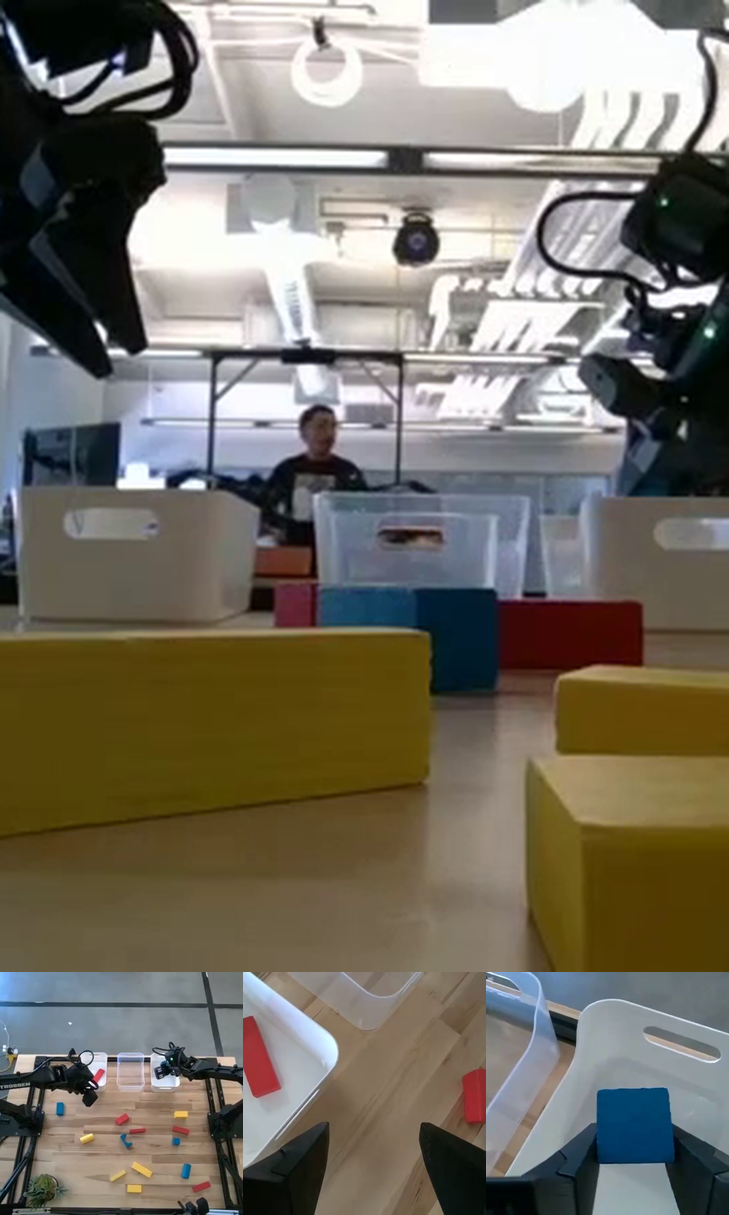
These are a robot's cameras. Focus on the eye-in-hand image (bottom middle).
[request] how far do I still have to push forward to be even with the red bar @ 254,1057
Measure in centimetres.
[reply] 14
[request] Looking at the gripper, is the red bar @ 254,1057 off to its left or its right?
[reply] left
